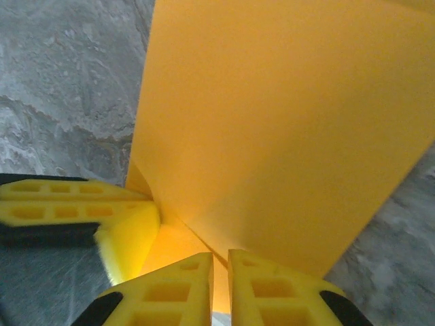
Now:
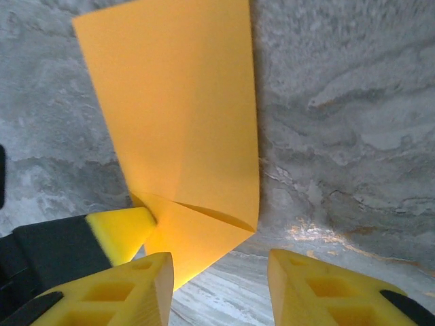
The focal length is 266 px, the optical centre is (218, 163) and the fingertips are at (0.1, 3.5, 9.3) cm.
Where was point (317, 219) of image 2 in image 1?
[373, 304]
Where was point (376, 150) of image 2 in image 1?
out of view
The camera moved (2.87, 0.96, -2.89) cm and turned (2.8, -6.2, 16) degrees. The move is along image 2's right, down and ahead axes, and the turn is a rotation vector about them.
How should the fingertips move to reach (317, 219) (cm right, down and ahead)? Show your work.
In image 1: (373, 304)
Lens distortion: small
Without the rotation = (373, 304) rotated by (-2.8, 6.2, -16) degrees = (458, 275)
Disparity in x = 458 - 317 = 141 px
Pixels from centre = 458 - 218 = 240 px
Depth = (focal length * move right - pixels from centre * move ahead) / disparity = (266 * 2.87 - 240 * (-2.89)) / 141 = (763.42 - (-693.6)) / 141 = 1457.02 / 141 = 10.3 cm
Right of the camera = (x - centre x) * depth / focal length = (317 - 218) * 10.3 / 266 = 3.8 cm
Down from the camera = (y - centre y) * depth / focal length = (219 - 163) * 10.3 / 266 = 2.2 cm
Offset = (right, down, depth) - fingertips = (3.8, 2.2, 10.3) - (0.1, 3.5, 9.3) = (3.7, -1.3, 1.0) cm
Between the fingers? no
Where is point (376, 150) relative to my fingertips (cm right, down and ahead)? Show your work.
In image 1: out of view, so can't triangulate
Depth by eye ~ 8.3 cm
Right of the camera = (x - centre x) * depth / focal length = (376 - 218) * 8.3 / 266 = 4.9 cm
Down from the camera = (y - centre y) * depth / focal length = (150 - 163) * 8.3 / 266 = -0.4 cm
Offset = (right, down, depth) - fingertips = (4.9, -0.4, 8.3) - (0.1, 3.5, 9.3) = (4.8, -3.9, -1.0) cm
Between the fingers? no
